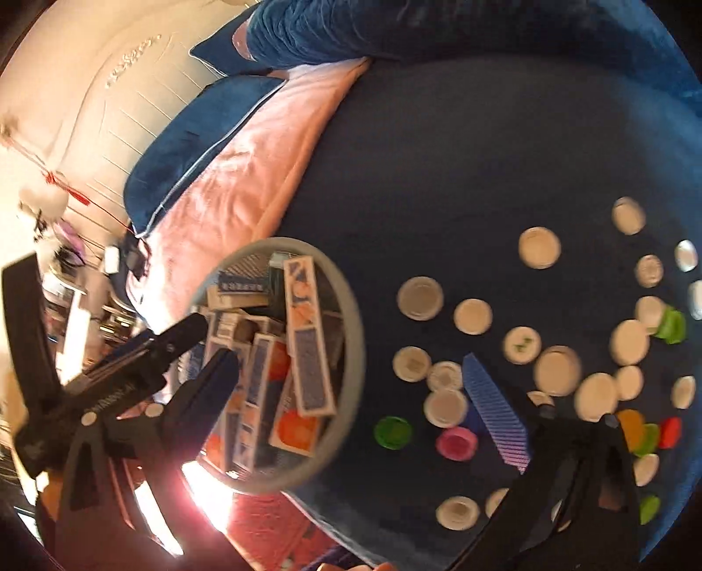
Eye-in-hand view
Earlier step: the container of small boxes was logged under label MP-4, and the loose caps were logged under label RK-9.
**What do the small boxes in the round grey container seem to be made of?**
Cardboard

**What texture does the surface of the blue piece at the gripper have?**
Ridged, with parallel lines

**What is the Euclidean distance between the dark blue plush bedspread at (x=461, y=167) and the spot at (x=312, y=142) (m)?**
0.269 meters or so.

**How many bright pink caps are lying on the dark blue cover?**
There is one bright pink cap.

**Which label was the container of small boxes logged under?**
MP-4

